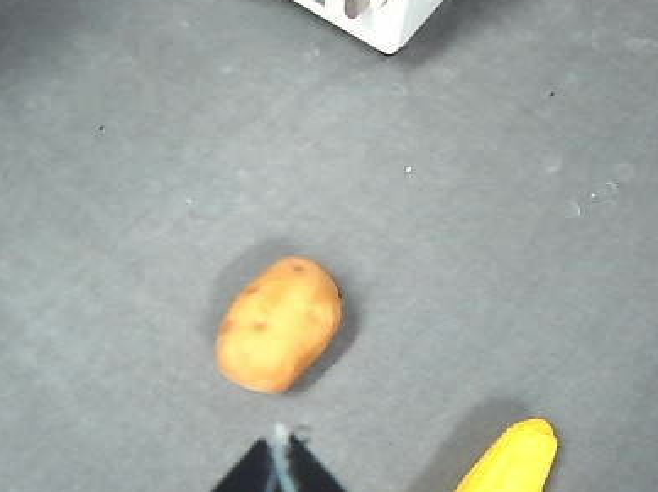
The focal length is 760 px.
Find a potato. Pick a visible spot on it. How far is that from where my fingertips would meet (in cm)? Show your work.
Where the fingertips would meet: pixel (280, 457), depth ≈ 13.4 cm
Potato: pixel (279, 322), depth ≈ 44.5 cm
Ahead = object depth − fingertip depth = 44.5 − 13.4 = 31.1 cm
Right of the fingertips ≈ 0.0 cm
Down from the fingertips ≈ -1.9 cm
Distance = √(ahead² + right² + down²) = √(31.1² + 0.0² + (-1.9)²) = 31.2 cm
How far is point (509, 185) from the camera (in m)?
0.55
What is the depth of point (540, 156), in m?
0.56
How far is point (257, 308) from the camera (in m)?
0.45
